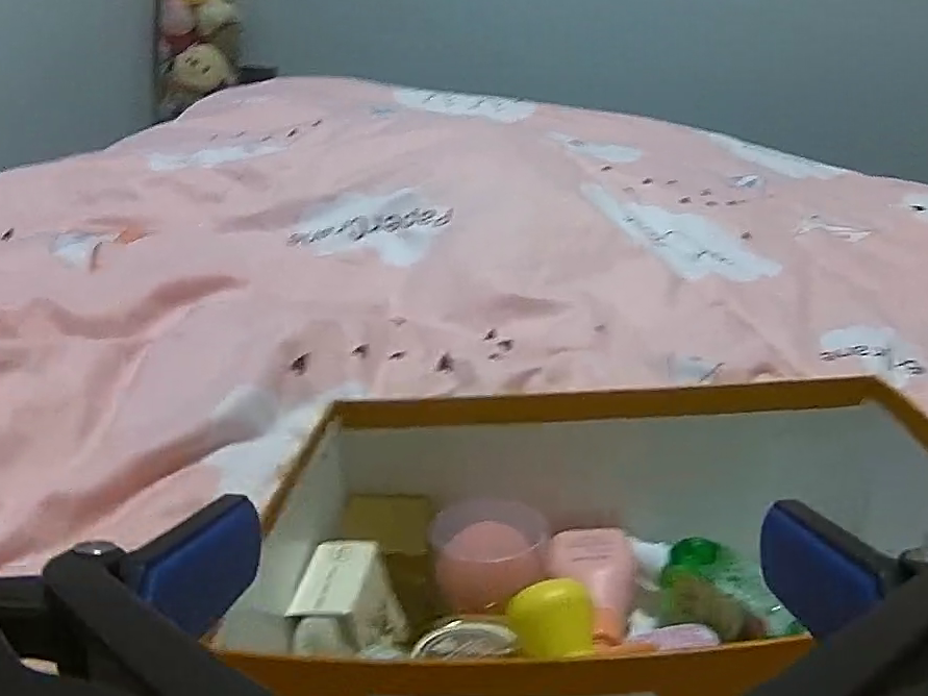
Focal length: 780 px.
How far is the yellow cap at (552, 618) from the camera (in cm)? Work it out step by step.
True size ≈ 3.7 cm
Opposite edges: (507, 618), (594, 618)
Apparent size = 594 - 507 = 87 px
Depth = focal length · true size / apparent size = 780 · 3.7 / 87 = 33.2 cm
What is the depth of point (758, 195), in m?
1.095
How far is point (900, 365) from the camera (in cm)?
69.7
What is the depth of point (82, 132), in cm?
185.2
